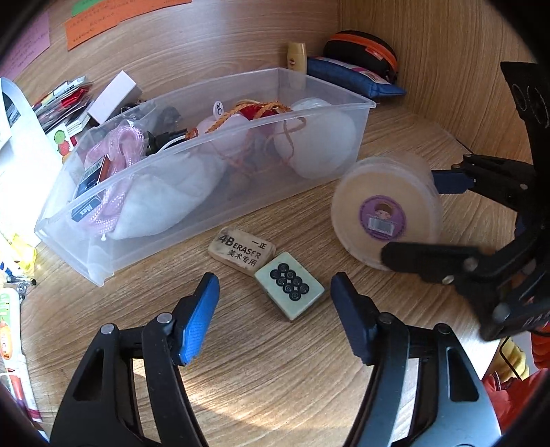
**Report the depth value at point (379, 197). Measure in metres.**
The depth is 0.101 m.

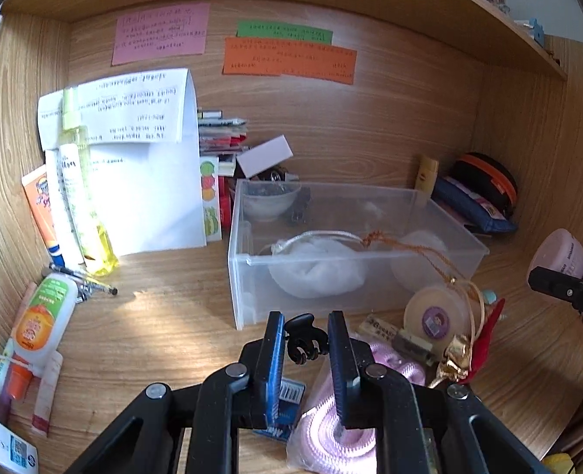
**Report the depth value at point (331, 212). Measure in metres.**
The depth is 0.358 m.

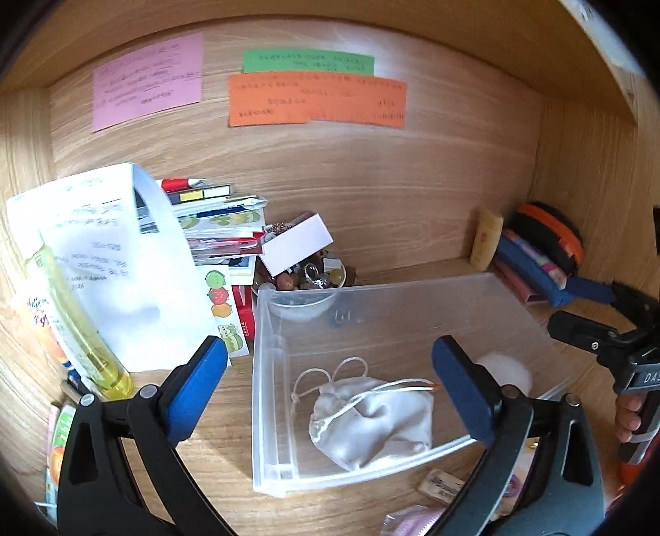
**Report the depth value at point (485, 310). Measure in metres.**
The depth is 0.260 m.

